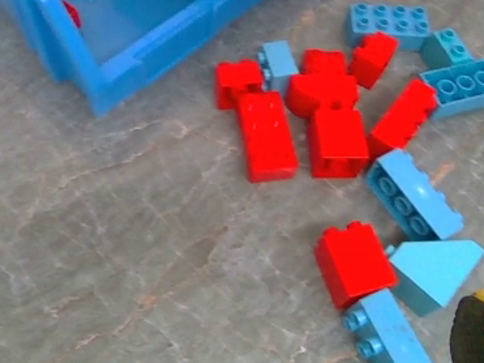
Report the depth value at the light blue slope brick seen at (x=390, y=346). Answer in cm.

27.9 cm.

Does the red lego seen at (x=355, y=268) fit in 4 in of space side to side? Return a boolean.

True

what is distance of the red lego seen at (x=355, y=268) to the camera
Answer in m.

I'd estimate 0.301 m.

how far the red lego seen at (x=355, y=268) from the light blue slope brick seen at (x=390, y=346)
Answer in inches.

Approximately 1.8 in.

